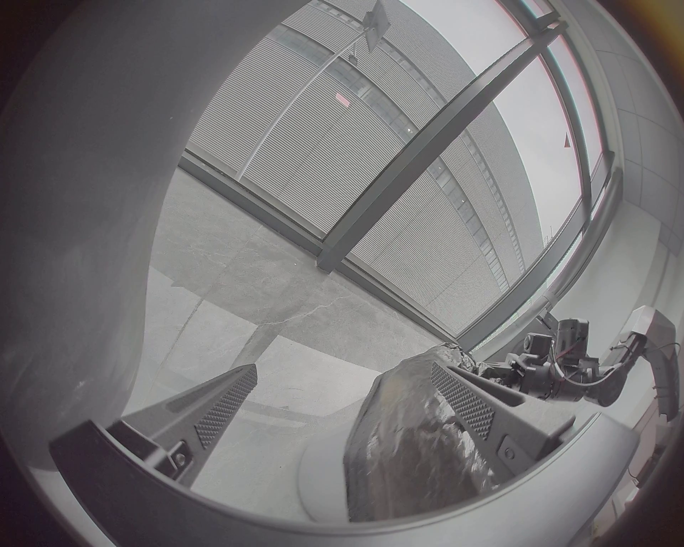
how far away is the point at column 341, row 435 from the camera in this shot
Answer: 27.3 centimetres
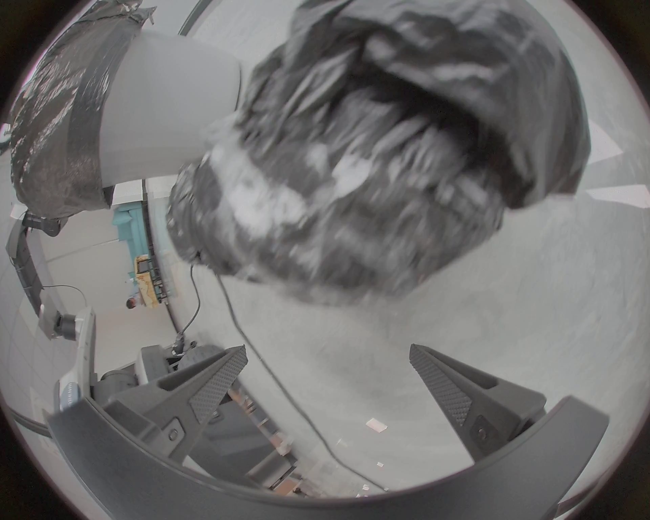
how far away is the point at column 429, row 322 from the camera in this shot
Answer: 13.5 centimetres
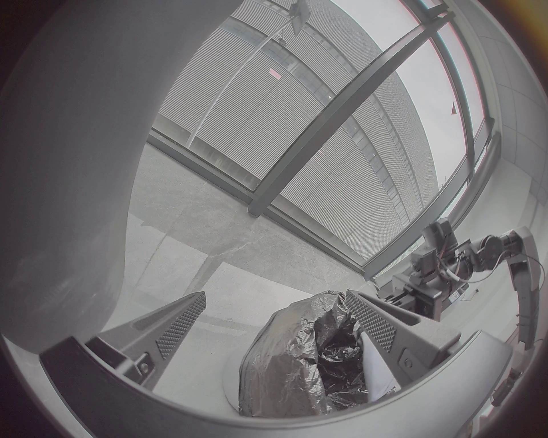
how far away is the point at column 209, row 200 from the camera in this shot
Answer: 61.8 centimetres
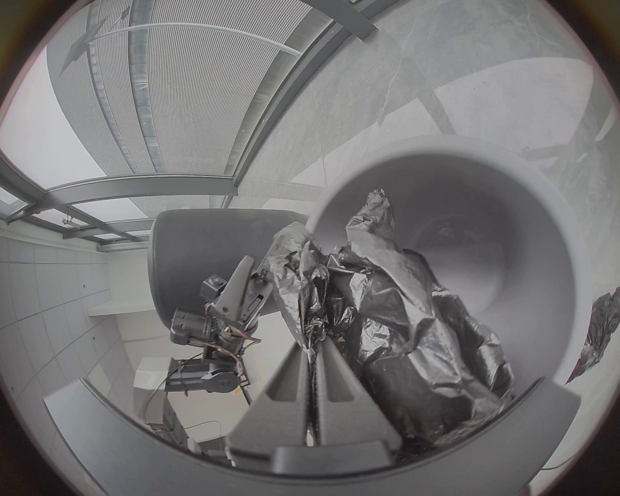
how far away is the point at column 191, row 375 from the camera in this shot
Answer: 20.6 centimetres
